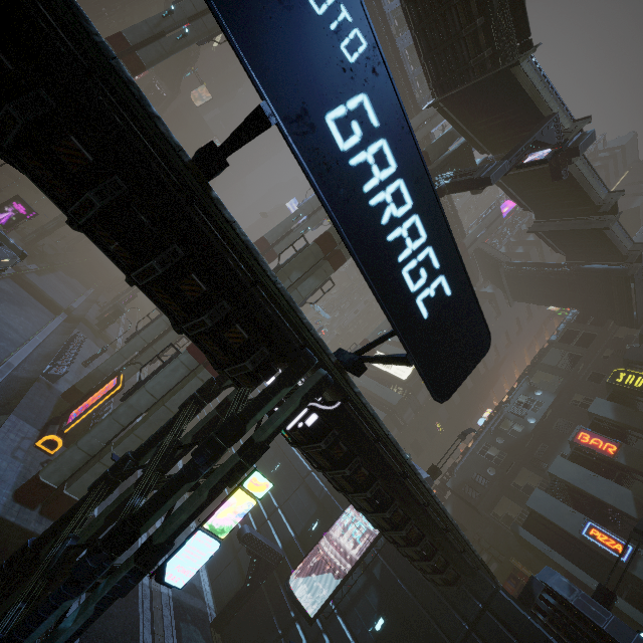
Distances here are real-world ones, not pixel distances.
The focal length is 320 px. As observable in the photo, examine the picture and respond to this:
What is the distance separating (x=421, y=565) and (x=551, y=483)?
54.5ft

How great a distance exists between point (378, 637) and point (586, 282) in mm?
32406

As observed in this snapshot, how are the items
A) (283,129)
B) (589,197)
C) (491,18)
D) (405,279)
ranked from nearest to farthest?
(283,129) < (405,279) < (491,18) < (589,197)

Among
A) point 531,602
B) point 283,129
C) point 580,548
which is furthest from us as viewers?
point 580,548

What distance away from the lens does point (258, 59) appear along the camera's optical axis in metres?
3.83

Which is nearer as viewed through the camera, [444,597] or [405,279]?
[405,279]

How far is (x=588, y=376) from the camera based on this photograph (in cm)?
3011

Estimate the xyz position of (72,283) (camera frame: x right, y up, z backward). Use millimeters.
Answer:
(-44303, 6713, -57281)

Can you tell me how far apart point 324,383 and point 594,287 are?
3323 cm

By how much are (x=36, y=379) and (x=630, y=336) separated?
165 feet

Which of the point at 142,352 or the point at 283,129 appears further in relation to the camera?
the point at 142,352

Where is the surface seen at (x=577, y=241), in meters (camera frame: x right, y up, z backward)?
(21.22, 6.63, -26.69)

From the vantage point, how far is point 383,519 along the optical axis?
10758 mm

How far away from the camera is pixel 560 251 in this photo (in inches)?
1153

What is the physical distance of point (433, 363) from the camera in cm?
644

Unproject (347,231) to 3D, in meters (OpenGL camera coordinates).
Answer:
(0.39, 1.36, -4.88)

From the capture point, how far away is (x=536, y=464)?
87.2 ft

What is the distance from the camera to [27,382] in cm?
2183

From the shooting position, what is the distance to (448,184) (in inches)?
685

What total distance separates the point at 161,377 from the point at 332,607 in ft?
45.5

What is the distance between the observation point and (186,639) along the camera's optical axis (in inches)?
607

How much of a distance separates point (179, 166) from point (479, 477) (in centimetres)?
3054

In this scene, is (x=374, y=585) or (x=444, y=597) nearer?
(x=444, y=597)
